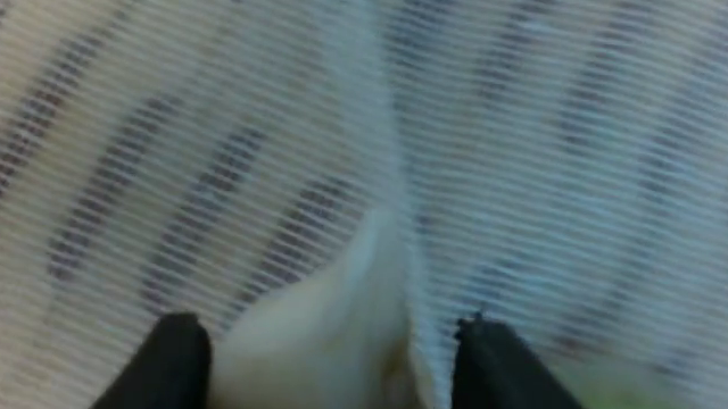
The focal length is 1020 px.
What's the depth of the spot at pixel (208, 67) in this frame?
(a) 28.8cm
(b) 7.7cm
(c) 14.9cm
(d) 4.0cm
(c)
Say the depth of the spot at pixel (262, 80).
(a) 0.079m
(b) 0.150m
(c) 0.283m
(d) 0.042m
(b)
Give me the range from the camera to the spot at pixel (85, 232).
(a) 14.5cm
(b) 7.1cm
(a)
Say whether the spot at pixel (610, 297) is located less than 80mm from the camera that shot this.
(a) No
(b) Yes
(a)
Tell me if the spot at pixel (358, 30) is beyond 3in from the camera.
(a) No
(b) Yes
(b)
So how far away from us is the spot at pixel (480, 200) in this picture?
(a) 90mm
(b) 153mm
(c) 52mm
(b)
